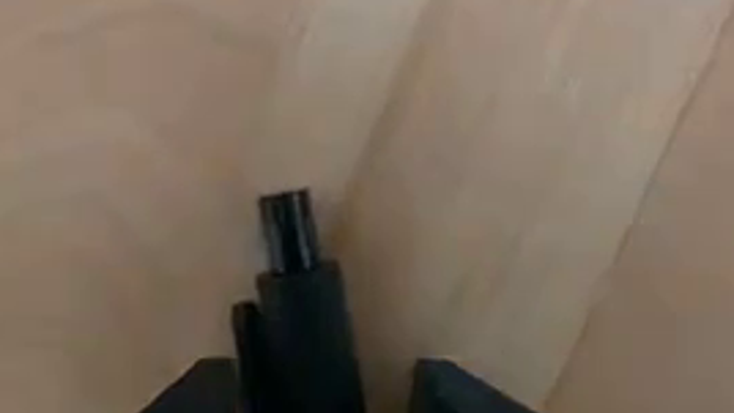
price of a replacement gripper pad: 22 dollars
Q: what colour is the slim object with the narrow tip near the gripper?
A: black
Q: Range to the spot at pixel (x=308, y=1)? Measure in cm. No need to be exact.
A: 10 cm
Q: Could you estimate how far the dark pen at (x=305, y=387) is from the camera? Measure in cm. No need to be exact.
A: 10 cm
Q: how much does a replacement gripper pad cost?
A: 22 dollars
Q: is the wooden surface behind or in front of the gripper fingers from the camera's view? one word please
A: behind
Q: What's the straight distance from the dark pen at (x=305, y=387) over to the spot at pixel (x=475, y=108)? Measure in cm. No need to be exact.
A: 4 cm
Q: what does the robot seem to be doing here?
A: it seems to be reaching for or handling a slim object over a flat surface.
